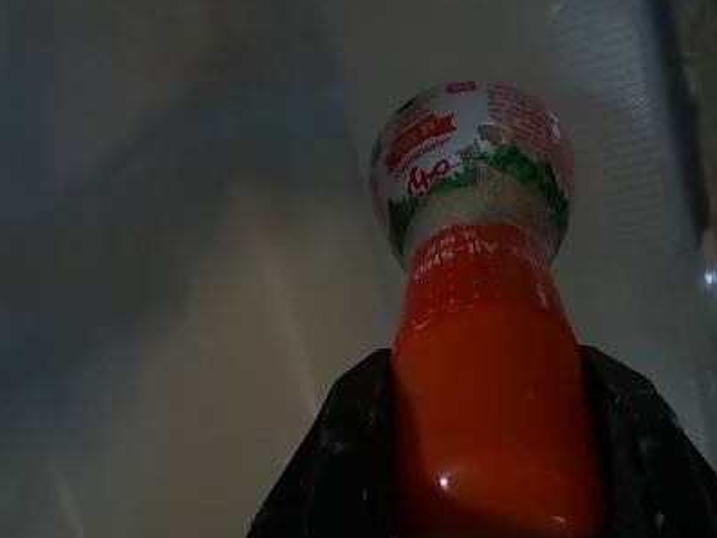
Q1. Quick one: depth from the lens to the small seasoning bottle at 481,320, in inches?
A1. 4 in

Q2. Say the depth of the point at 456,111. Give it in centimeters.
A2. 13 cm

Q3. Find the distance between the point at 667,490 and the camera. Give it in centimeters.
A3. 7 cm

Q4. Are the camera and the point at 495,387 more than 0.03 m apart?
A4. yes

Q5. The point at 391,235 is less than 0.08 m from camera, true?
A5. no

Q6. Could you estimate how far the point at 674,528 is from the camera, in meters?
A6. 0.07 m

